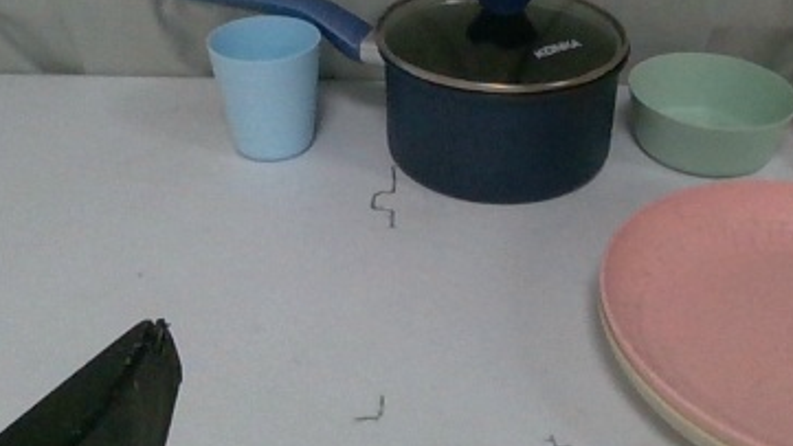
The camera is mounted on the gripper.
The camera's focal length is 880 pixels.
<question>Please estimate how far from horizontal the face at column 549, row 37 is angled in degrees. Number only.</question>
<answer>2</answer>
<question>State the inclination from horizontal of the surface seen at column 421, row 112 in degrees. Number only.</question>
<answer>86</answer>
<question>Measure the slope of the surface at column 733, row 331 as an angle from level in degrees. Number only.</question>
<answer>2</answer>
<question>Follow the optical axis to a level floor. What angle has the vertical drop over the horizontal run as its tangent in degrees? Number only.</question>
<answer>36</answer>
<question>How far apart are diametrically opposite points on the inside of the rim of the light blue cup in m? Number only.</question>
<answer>0.068</answer>
